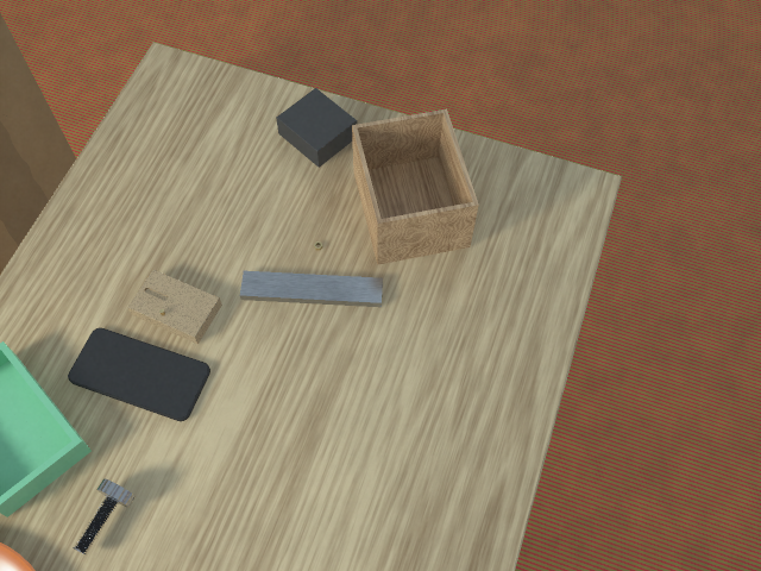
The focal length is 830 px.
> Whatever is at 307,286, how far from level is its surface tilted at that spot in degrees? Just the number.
0
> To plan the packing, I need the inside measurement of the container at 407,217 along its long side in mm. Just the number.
134
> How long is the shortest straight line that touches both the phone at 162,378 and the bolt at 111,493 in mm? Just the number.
89
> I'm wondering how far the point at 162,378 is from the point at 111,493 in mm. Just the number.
144
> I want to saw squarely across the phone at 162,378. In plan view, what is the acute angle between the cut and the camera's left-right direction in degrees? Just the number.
72
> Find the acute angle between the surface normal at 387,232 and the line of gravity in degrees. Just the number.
90
